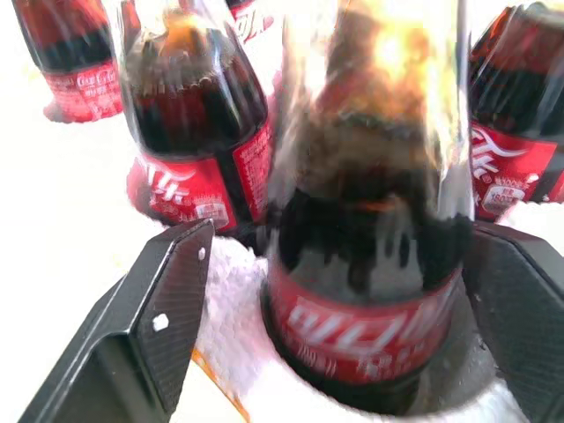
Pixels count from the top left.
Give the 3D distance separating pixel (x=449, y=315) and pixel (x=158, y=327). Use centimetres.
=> roughly 6.7 centimetres
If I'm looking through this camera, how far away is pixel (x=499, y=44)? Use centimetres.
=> roughly 10.9 centimetres
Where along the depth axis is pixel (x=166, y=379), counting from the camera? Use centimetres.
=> roughly 6.8 centimetres
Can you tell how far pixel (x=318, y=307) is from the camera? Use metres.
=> roughly 0.075 metres
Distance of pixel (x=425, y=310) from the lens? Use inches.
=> roughly 2.9 inches
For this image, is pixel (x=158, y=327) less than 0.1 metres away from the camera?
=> yes
